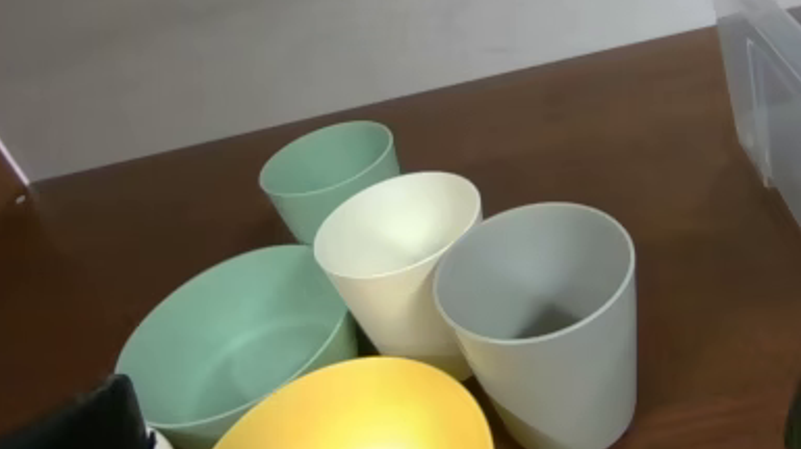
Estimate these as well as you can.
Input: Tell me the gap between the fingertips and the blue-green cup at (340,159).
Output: Roughly 328mm
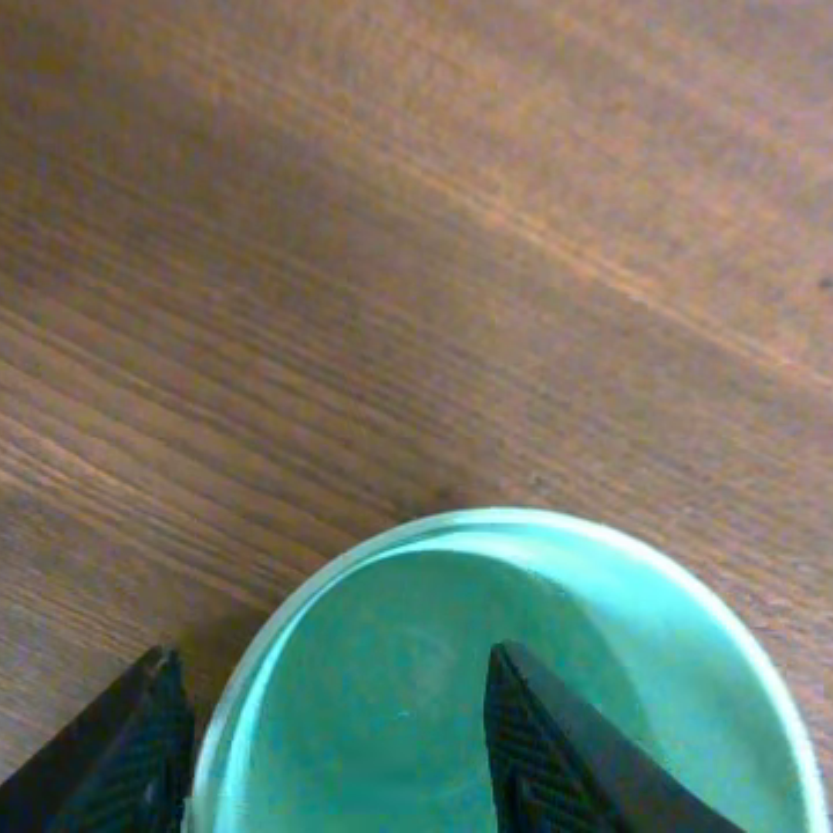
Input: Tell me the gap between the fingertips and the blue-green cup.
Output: Roughly 81mm
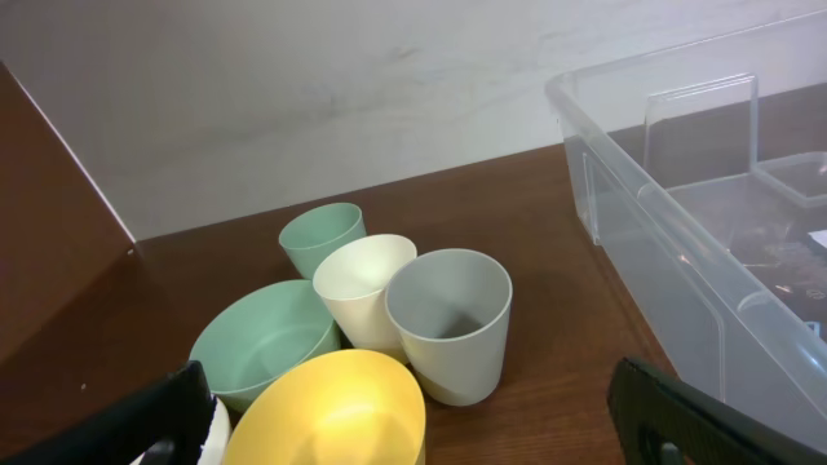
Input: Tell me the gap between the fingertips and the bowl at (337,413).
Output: Roughly 222mm
